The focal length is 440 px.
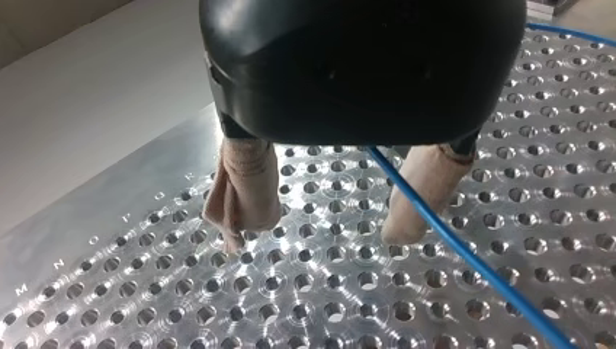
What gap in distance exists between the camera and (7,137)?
5.337 feet

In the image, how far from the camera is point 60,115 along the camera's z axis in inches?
65.45

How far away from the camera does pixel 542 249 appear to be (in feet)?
0.614

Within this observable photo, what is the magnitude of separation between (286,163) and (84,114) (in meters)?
1.633

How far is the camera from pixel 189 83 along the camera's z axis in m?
1.649

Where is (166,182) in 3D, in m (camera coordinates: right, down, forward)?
(-0.086, -0.003, 0.258)

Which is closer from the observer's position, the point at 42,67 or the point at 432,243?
the point at 432,243

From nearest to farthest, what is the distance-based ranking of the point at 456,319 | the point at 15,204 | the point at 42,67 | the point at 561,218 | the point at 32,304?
the point at 456,319 → the point at 561,218 → the point at 32,304 → the point at 15,204 → the point at 42,67

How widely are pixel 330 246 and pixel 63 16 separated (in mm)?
2439

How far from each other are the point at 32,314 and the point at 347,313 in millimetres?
152

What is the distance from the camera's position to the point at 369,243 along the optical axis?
0.205m

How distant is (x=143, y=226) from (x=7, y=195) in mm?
1453

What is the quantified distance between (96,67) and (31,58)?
1.457 ft

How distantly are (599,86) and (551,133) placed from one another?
1.91 inches

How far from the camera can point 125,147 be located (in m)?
1.452

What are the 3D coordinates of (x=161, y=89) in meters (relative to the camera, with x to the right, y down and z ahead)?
(-0.566, -0.370, 1.657)

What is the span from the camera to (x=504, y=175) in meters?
0.217

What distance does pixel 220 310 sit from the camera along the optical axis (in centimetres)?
19.5

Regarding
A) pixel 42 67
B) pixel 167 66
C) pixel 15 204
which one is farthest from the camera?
pixel 42 67

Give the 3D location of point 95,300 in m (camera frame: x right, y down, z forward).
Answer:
(-0.104, 0.053, 0.211)

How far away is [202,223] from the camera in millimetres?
232

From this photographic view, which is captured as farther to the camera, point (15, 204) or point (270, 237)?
point (15, 204)
